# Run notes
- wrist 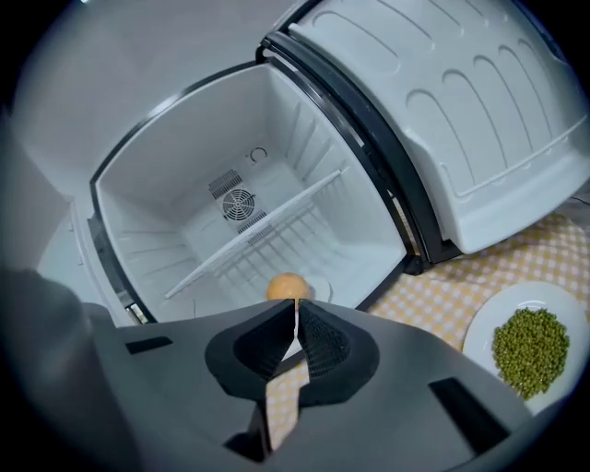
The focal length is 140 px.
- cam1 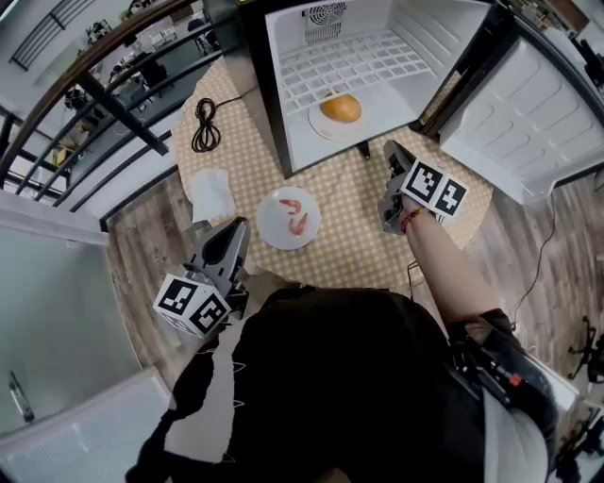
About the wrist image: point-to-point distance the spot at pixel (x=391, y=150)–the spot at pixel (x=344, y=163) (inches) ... 3.1
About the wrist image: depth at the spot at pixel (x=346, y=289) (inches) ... 8.9
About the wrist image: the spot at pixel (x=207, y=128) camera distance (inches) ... 8.2
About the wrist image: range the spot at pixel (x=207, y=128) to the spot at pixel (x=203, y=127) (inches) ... 0.4
